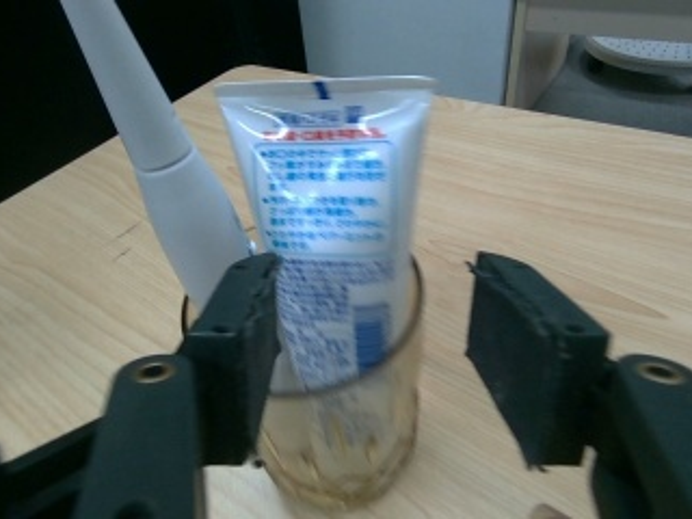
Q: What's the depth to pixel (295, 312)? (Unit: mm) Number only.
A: 139
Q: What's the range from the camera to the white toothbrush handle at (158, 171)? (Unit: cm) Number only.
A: 12.0
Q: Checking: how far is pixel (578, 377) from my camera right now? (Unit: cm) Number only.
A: 7.1
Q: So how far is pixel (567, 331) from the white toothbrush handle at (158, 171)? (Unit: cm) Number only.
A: 10.1
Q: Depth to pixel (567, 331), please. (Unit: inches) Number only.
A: 2.8
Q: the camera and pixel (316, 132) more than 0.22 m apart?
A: No
